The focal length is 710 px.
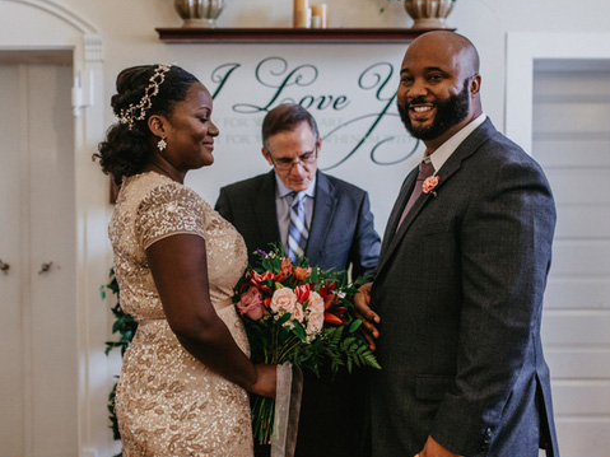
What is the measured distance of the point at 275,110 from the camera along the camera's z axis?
9.87 feet

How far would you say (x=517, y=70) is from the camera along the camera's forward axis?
3597mm

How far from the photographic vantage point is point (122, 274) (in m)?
1.88

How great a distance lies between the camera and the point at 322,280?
196cm

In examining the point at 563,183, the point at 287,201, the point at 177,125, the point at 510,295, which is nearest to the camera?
the point at 510,295

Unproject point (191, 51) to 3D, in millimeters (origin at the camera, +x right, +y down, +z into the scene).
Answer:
(-563, -879, 3566)

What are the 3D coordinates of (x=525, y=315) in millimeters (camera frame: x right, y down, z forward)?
(494, 194, 1586)

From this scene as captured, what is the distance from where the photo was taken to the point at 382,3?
3.59 metres

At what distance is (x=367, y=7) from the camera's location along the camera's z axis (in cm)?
360

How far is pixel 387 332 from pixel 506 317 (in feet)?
1.12

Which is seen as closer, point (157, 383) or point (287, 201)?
point (157, 383)

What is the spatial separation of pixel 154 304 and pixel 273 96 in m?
1.97

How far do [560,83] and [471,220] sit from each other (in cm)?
277

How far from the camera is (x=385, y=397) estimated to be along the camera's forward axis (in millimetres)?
1835

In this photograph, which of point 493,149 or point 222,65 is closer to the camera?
point 493,149

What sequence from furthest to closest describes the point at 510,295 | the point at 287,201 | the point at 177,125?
1. the point at 287,201
2. the point at 177,125
3. the point at 510,295

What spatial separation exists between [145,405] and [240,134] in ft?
6.55

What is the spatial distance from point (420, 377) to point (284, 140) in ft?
4.79

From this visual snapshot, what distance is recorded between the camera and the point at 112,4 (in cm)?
356

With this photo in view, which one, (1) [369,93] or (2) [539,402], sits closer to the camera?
(2) [539,402]

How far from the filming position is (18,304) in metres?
4.11

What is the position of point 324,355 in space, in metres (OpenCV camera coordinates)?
(0.05, 0.34, 1.92)

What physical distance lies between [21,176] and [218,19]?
1.48 metres
